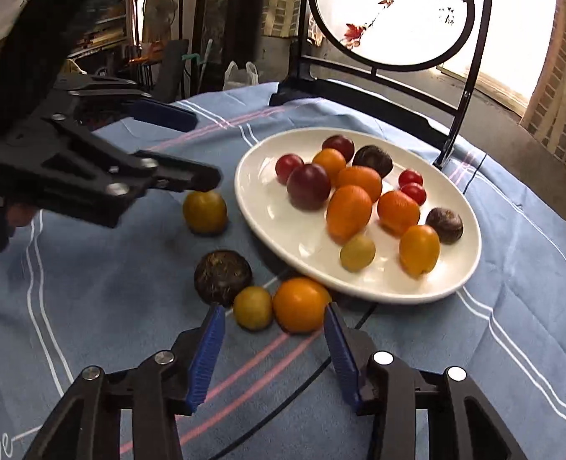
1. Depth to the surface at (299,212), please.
Roughly 0.240m.
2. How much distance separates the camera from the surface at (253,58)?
I'd estimate 1.382m.
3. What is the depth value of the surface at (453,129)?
0.322m or so.
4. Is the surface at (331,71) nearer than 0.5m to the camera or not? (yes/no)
no
